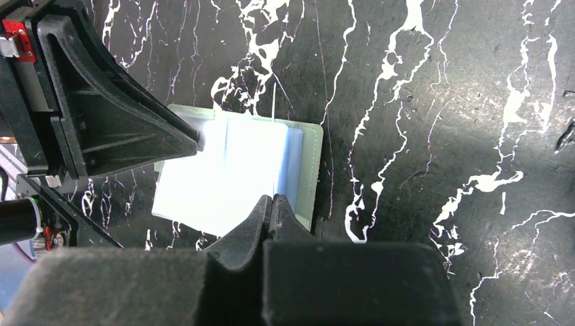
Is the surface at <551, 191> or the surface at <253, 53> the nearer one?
The surface at <551, 191> is closer to the camera.
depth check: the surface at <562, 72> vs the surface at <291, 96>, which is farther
The surface at <291, 96>, I'd say.
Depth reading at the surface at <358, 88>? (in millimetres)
182 millimeters or so.
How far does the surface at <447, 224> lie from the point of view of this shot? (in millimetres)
Its depth is about 161 millimeters.
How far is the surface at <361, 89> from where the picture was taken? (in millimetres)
181 millimeters.
